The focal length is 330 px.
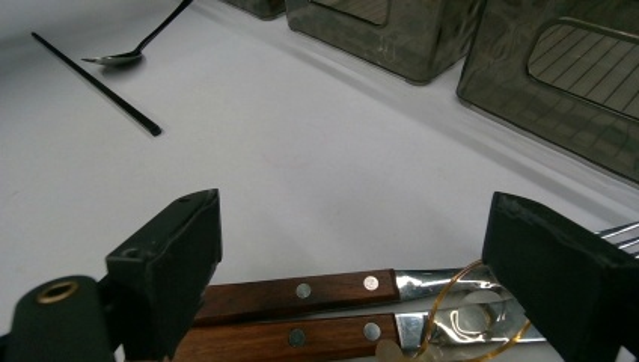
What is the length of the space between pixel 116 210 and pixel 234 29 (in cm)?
20.8

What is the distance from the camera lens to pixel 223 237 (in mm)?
157

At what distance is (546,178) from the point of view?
0.166 metres

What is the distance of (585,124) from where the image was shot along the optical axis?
0.161 metres

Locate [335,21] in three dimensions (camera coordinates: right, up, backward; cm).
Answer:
(1.2, 12.0, -24.7)

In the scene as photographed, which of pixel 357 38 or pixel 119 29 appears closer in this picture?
pixel 357 38

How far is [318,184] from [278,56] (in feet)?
0.465

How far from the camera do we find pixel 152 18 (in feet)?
1.108

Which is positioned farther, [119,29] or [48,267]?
[119,29]

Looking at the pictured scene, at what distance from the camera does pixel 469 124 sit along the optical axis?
0.196 m

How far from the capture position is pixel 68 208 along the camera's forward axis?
0.578 ft

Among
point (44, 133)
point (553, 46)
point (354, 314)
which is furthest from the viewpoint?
point (553, 46)

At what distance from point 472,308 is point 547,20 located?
0.437 ft

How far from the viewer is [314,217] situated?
0.160 m

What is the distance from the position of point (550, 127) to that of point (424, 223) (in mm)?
92

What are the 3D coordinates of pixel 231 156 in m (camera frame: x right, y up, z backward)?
(-0.052, 0.015, -0.193)

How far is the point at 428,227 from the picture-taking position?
15.2 centimetres

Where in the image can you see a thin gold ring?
(469,317)
